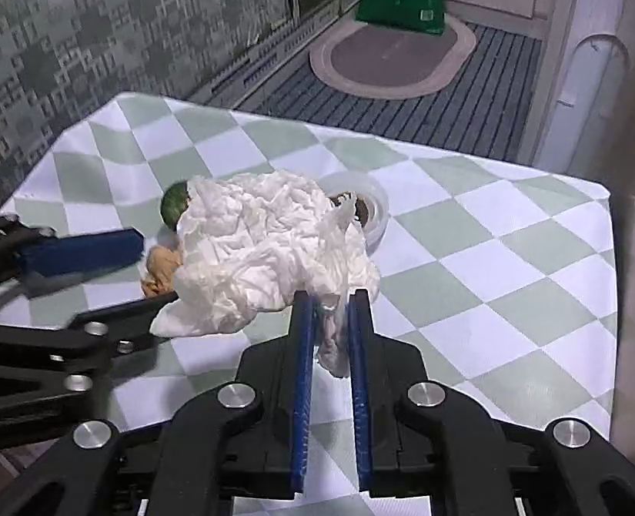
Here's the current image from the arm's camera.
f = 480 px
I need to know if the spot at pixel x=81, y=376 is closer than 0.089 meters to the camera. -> No
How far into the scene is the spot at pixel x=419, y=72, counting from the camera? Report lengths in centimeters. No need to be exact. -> Approximately 110 centimeters
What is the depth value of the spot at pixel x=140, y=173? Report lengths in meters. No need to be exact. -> Approximately 0.26 meters
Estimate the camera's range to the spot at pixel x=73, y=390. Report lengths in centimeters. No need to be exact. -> Approximately 12 centimeters
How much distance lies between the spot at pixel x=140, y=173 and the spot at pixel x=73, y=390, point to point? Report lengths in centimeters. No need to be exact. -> Approximately 17 centimeters
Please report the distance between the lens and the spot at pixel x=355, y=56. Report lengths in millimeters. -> Approximately 1151 millimeters
